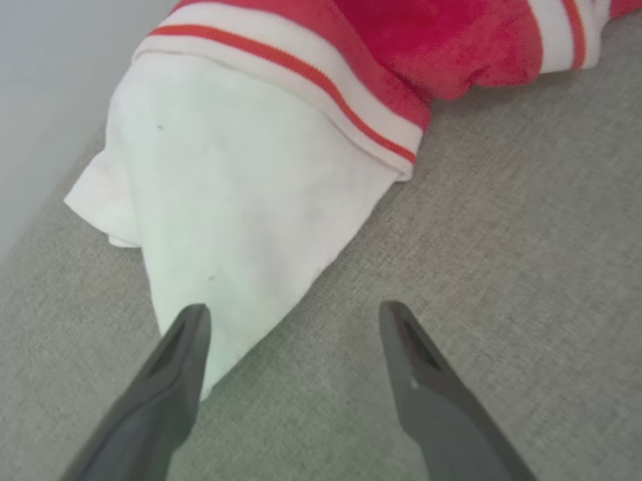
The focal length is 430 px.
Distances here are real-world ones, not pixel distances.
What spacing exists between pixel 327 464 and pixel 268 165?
0.094 meters

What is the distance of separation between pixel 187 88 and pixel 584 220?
0.124 metres

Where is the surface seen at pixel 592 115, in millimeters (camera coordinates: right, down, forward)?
(85, -39, 138)

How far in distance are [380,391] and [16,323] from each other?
19.2 centimetres

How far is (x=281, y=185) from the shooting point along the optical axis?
13.2cm

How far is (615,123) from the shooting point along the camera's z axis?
5.30 inches

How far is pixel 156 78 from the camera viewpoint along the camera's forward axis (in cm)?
12.8

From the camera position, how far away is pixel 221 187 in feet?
0.422

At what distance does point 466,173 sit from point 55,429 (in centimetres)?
19.5

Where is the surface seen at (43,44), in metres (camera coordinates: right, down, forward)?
(-0.217, -0.153, 0.320)

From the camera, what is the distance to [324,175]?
136 millimetres

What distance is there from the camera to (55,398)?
181mm

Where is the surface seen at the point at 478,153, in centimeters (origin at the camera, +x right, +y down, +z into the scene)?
(5.2, -2.9, 14.7)

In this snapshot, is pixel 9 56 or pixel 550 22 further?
pixel 9 56

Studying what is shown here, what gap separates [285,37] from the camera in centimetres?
12.3

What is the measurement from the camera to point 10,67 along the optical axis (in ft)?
1.025

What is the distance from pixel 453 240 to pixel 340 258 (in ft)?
0.126

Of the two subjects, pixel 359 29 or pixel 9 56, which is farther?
pixel 9 56

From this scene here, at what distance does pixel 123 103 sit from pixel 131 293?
86mm

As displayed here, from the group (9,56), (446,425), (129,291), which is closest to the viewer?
(446,425)

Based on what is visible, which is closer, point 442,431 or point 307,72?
point 442,431

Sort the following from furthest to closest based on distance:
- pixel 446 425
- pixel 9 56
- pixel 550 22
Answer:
pixel 9 56 > pixel 550 22 > pixel 446 425

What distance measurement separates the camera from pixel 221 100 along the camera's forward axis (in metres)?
0.126
